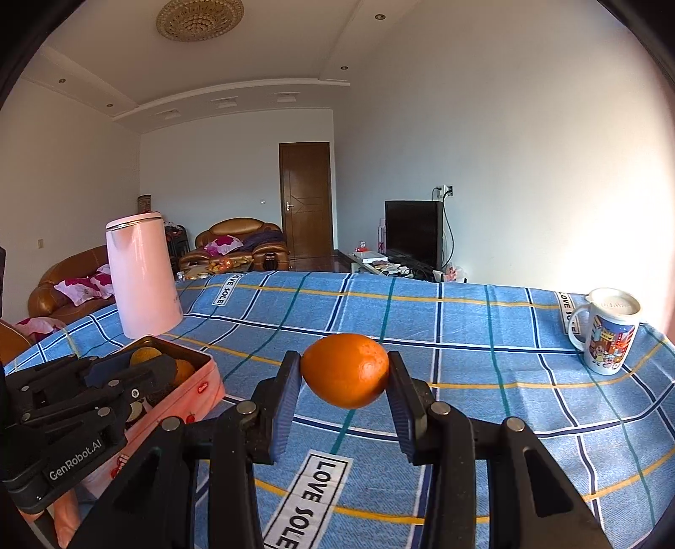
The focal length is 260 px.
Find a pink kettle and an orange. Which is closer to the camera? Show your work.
Pink kettle: at (146, 296), depth ≈ 35.8 cm
Orange: at (345, 368), depth ≈ 9.9 cm
Comparison: 9.9 < 35.8
Answer: orange
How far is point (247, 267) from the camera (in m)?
2.317
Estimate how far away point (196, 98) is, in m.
2.528
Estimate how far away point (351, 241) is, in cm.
384.6
